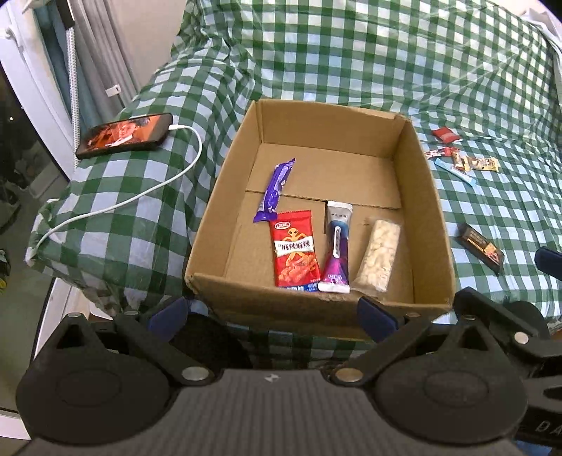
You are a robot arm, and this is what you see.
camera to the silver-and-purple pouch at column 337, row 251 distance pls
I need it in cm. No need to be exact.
34
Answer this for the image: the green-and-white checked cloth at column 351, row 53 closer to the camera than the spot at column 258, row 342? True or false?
false
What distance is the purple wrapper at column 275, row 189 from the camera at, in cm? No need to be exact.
39
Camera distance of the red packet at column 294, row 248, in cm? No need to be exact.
36
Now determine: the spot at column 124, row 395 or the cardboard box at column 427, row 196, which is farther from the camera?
cardboard box at column 427, row 196
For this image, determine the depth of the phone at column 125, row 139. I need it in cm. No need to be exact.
31
